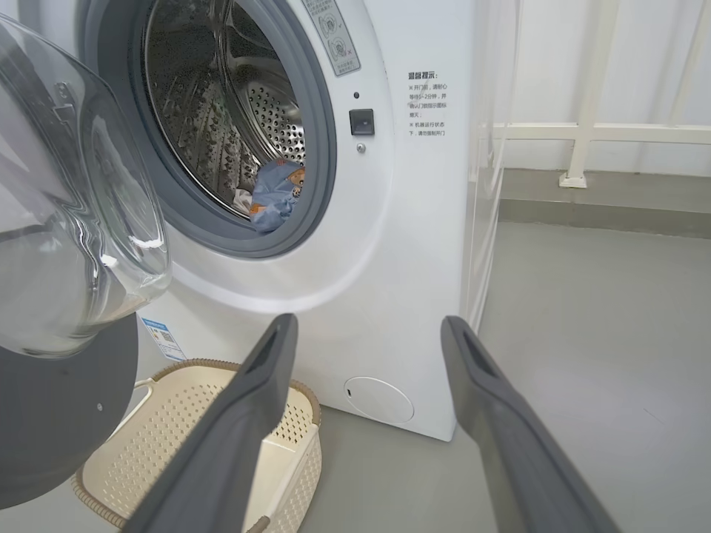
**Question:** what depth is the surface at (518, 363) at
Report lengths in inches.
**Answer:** 24.1 in.

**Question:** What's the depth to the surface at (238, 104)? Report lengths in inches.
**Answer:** 25.6 in.

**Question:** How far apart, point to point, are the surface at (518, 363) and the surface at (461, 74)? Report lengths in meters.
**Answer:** 0.514 m.

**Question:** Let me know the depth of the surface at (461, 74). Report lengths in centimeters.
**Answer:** 24.6 cm.

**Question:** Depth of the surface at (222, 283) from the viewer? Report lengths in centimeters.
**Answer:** 50.3 cm.

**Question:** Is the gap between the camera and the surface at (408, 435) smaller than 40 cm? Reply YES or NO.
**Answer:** NO.

